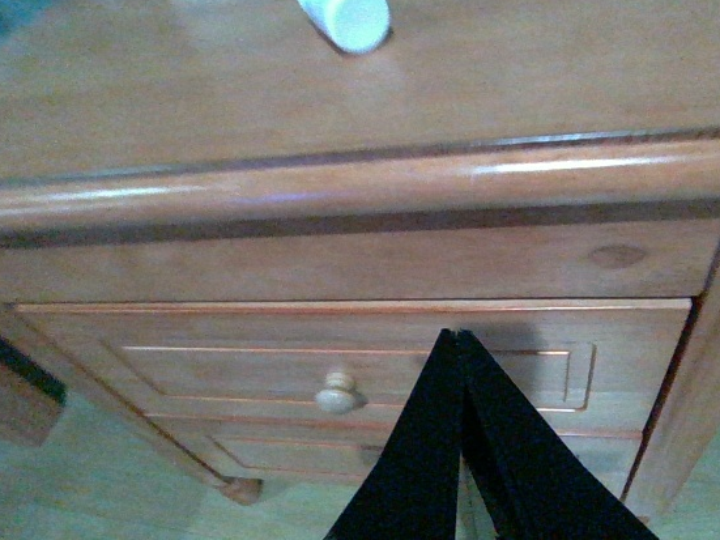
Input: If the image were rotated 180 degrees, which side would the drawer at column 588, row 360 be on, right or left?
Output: Left
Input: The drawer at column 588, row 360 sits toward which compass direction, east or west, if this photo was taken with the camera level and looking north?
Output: East
